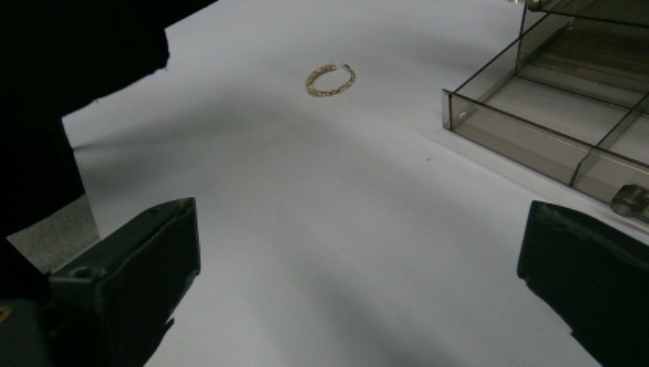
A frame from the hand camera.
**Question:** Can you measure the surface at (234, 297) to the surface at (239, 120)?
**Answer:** approximately 16.2 cm

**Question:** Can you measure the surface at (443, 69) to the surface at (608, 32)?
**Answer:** approximately 10.3 cm

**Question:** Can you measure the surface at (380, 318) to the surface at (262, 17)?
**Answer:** approximately 40.9 cm

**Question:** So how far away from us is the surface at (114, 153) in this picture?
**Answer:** approximately 30.8 cm

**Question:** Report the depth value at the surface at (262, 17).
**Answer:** approximately 43.1 cm

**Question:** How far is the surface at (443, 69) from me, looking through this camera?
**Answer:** approximately 25.4 cm

